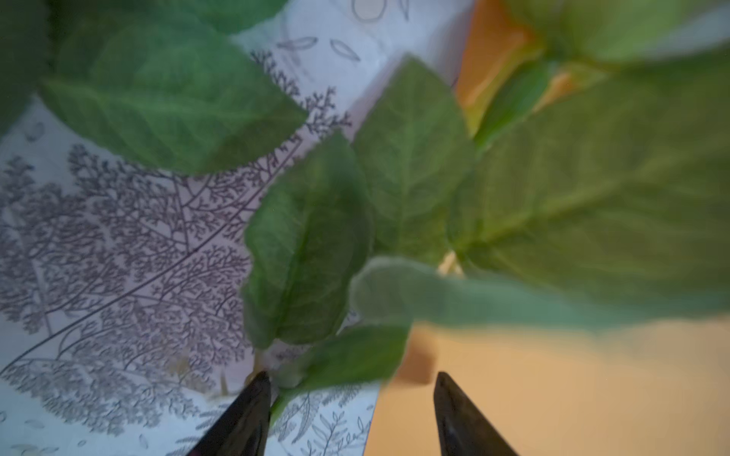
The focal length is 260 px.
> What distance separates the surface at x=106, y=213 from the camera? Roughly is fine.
That's 76 mm.
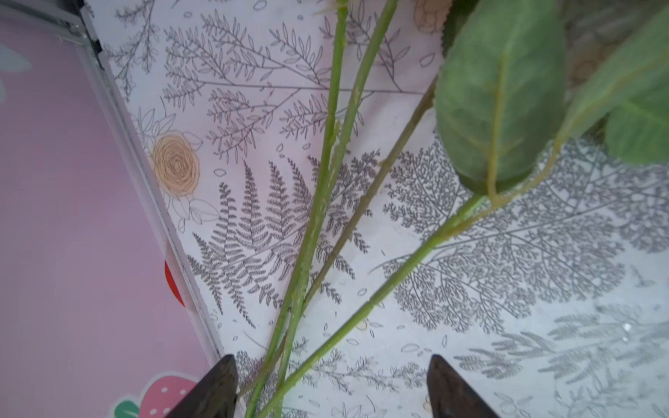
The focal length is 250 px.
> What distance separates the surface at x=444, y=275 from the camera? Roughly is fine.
That's 137 mm.
